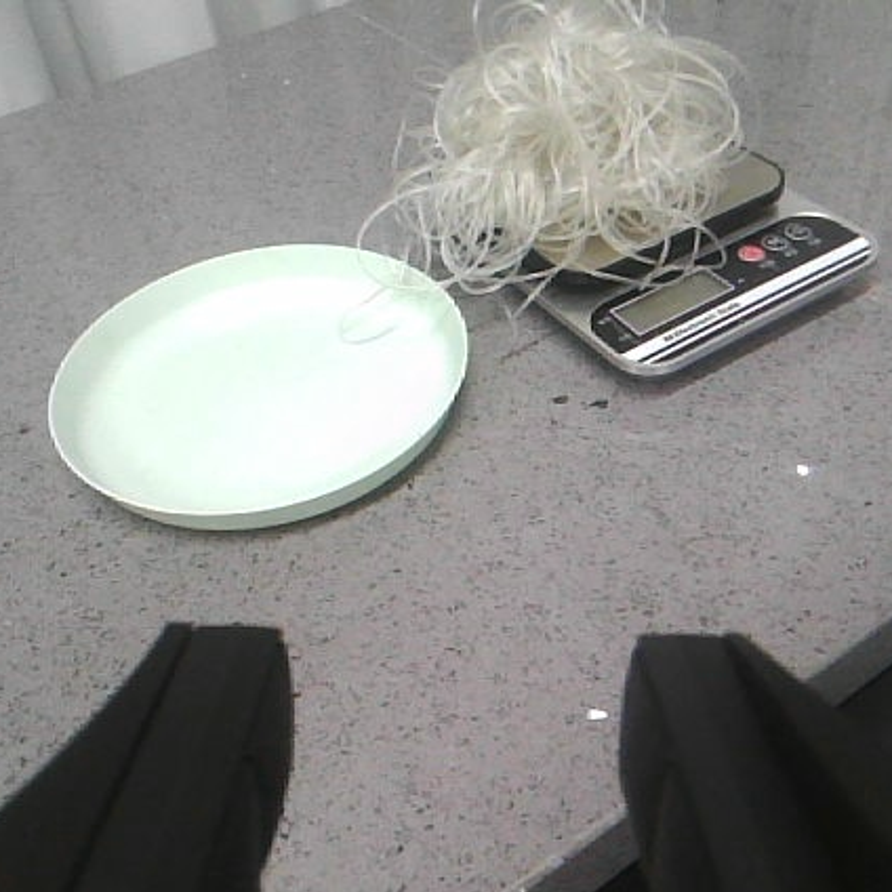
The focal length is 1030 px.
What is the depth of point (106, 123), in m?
0.688
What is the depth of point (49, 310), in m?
0.533
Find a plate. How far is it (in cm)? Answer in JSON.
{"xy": [261, 379], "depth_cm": 46.8}
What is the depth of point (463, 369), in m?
0.435
